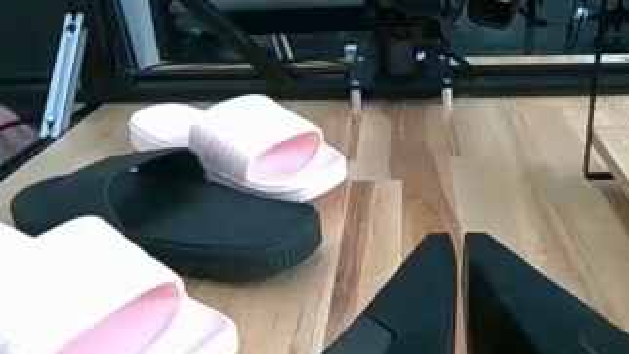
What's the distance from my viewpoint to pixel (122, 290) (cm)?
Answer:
34.5 cm
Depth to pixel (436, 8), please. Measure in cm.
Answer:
51.6 cm
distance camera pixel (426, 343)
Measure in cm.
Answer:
6.7 cm
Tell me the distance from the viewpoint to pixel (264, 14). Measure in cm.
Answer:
103.8 cm
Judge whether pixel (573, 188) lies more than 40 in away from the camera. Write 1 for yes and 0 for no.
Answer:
0
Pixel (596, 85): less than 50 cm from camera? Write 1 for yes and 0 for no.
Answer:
0
